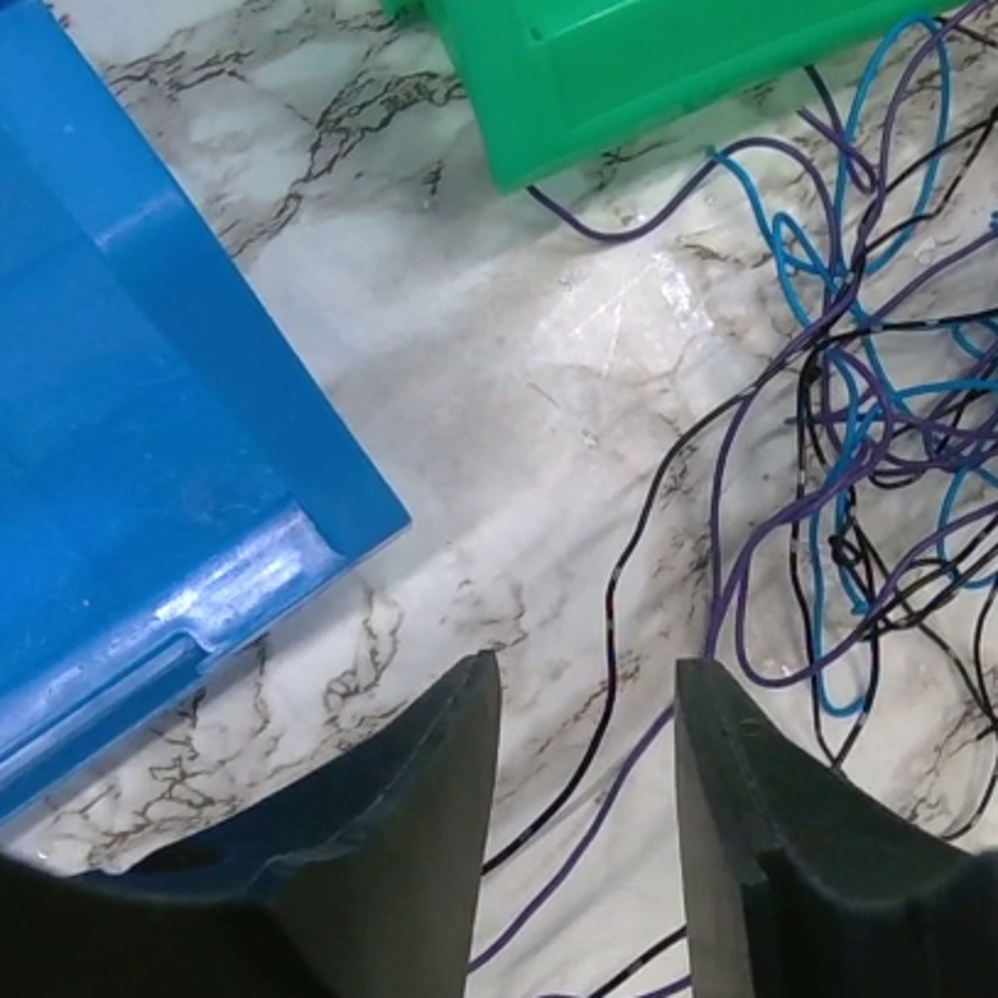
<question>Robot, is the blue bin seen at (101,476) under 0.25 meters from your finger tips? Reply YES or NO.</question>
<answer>YES</answer>
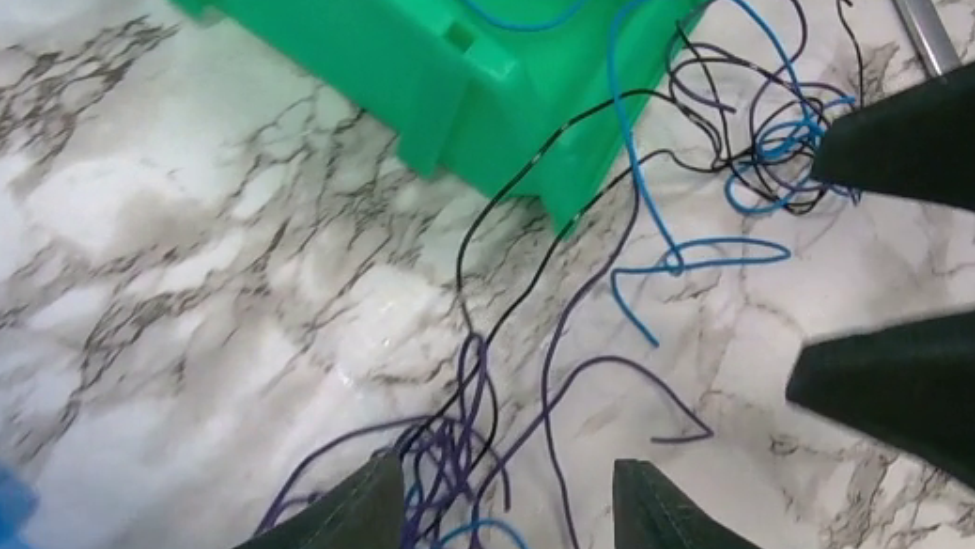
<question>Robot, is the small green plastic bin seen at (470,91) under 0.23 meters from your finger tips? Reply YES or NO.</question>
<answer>YES</answer>
